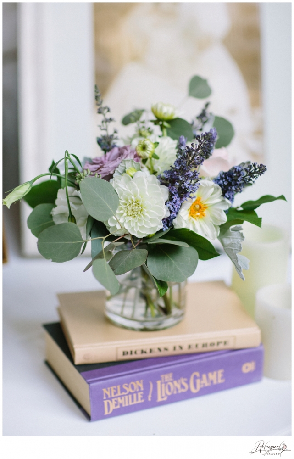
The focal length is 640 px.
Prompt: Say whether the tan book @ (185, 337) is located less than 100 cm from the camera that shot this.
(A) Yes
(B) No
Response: (A)

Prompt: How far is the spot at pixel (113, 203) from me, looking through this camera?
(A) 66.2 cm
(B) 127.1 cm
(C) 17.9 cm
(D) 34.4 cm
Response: (A)

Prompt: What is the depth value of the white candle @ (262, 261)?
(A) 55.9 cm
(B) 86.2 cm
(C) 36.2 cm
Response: (B)

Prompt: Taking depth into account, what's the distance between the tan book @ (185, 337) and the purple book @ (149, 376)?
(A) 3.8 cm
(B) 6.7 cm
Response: (B)

